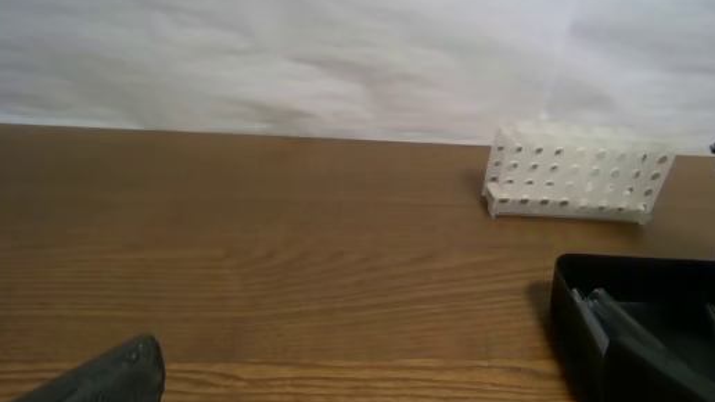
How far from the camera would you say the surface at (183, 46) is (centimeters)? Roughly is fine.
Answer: 58 cm
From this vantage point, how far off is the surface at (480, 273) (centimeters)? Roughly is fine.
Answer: 40 cm
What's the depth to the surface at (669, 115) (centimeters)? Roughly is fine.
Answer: 62 cm
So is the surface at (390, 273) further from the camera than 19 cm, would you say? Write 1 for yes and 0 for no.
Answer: 1
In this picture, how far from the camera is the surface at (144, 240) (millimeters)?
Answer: 415 mm
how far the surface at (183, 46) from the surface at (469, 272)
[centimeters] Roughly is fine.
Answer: 45 cm
